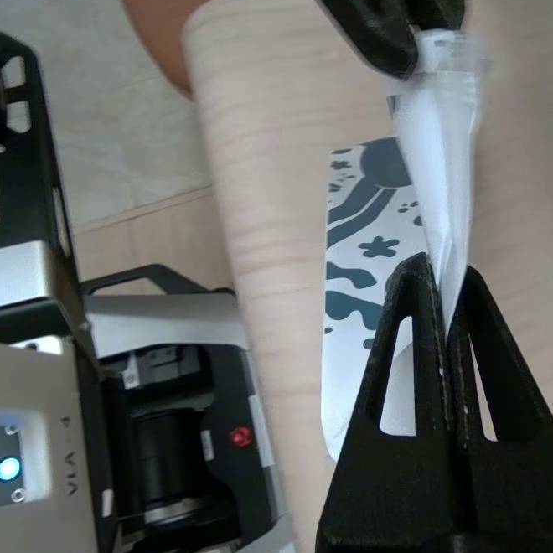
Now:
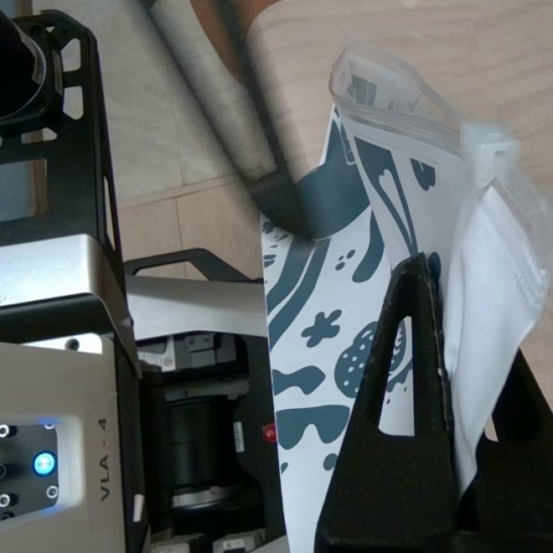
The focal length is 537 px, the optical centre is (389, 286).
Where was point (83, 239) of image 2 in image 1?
[36, 245]
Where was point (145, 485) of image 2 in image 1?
[113, 484]
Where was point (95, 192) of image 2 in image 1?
[45, 201]
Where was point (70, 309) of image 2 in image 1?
[27, 314]
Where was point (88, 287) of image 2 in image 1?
[44, 291]
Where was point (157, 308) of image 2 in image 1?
[117, 325]
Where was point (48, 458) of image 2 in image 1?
[12, 463]
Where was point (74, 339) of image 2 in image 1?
[33, 343]
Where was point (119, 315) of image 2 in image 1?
[76, 319]
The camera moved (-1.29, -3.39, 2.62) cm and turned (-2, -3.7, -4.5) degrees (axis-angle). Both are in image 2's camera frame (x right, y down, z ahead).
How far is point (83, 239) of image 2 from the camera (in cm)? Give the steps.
In image 1: (36, 245)
Lens distortion: too large to triangulate
Depth ~ 45.1 cm
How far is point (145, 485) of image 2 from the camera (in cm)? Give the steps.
In image 1: (113, 484)
Lens distortion: small
With the camera's turn undone = (113, 484) rotated by (2, 3.7, 4.5) degrees = (145, 437)
Parallax in y = 437 - 485 = -48 px
Pixels from centre = 437 - 286 = 151 px
Depth = (focal length * move down - pixels from centre * move ahead) / parallax = (537 * (-3.39) - 151 * 2.62) / (-48) = (-1820.43 - 395.62) / (-48) = -2216.05 / (-48) = 46.2 cm
